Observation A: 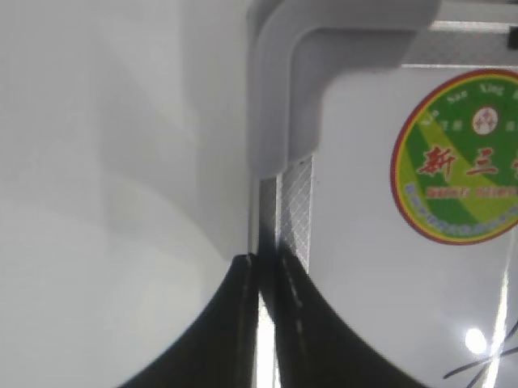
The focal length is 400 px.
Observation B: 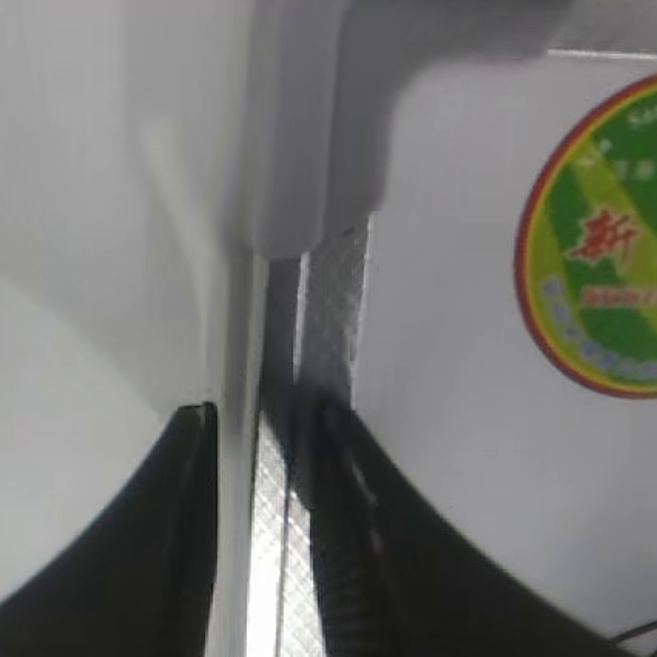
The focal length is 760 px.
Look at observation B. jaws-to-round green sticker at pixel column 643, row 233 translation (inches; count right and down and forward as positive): (2.4, -1.4, 0.7)
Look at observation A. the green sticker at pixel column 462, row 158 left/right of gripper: right
